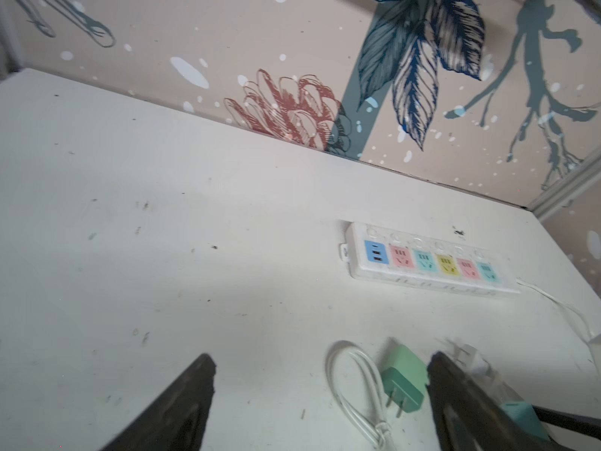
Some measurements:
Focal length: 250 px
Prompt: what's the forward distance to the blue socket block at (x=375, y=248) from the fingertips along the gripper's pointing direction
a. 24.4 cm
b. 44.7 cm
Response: a. 24.4 cm

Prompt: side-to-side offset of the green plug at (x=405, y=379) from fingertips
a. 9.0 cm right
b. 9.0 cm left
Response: a. 9.0 cm right

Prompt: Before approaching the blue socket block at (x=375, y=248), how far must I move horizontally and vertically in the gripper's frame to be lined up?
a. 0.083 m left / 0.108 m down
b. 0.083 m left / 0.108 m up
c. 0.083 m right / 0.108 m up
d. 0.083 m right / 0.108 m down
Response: d. 0.083 m right / 0.108 m down

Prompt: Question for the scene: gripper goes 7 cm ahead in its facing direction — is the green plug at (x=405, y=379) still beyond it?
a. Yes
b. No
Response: a. Yes

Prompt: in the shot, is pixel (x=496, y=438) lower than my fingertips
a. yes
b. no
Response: a. yes

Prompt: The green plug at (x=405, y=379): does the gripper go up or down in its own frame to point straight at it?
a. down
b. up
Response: a. down

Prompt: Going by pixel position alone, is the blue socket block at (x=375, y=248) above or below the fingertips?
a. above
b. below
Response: a. above

